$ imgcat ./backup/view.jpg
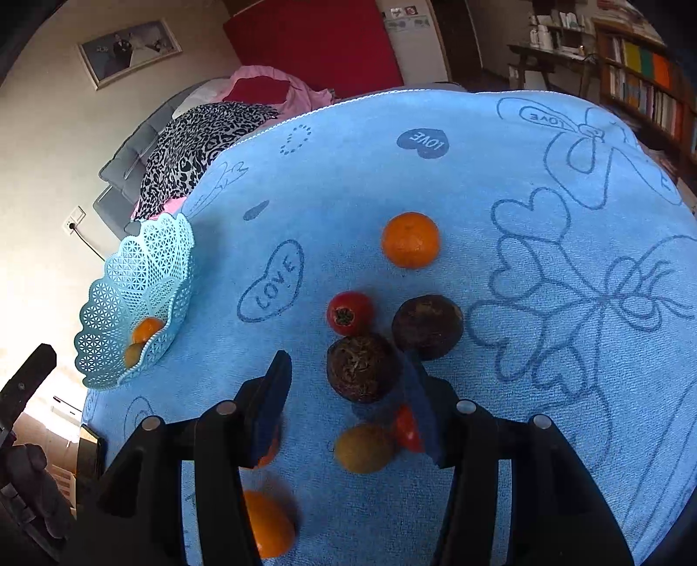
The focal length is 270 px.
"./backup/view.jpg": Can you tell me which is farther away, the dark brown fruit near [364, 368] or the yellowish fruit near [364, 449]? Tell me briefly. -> The dark brown fruit sits farther back.
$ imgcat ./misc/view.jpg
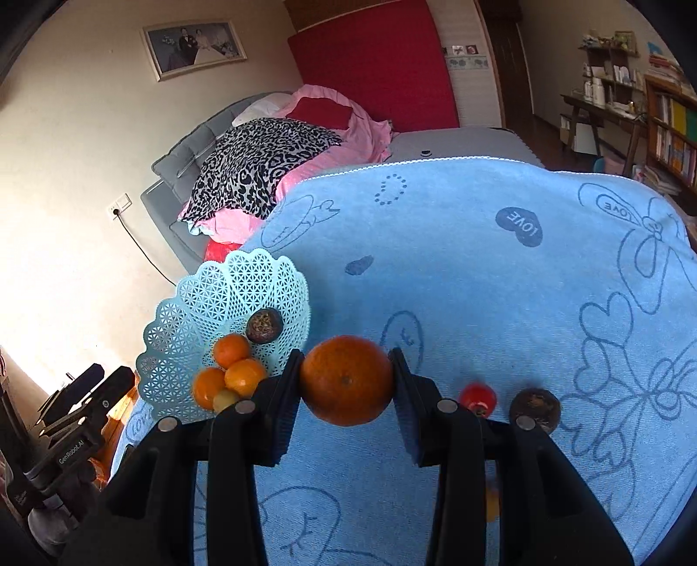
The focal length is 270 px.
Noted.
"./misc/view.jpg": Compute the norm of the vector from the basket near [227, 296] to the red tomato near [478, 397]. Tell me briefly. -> ~295 millimeters
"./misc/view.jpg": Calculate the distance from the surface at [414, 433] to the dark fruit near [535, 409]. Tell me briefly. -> It's about 132 millimeters.
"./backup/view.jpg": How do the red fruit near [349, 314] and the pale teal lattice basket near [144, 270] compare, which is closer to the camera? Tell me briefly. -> The nearer one is the red fruit.
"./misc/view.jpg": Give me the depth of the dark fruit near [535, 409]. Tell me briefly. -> 134 millimeters, roughly.
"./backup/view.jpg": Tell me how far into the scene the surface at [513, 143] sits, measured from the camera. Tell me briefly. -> 228 millimeters, roughly.
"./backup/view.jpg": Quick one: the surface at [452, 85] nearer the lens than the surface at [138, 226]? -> Nope
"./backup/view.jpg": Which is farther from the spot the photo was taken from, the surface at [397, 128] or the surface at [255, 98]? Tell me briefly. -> The more distant is the surface at [255, 98].
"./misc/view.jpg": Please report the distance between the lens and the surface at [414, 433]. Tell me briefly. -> About 69 millimeters.
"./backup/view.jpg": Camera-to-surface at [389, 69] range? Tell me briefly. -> I'd say 2320 millimeters.
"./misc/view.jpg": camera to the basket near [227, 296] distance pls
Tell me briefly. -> Approximately 316 millimeters.
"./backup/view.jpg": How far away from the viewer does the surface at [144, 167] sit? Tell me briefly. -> Looks like 1257 millimeters.
